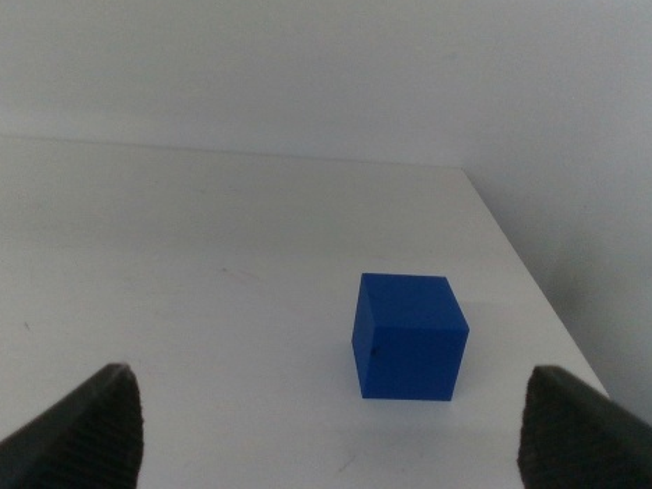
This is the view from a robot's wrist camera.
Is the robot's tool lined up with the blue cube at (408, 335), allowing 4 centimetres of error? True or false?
false

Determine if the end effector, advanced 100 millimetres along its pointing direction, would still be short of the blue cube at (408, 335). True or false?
true

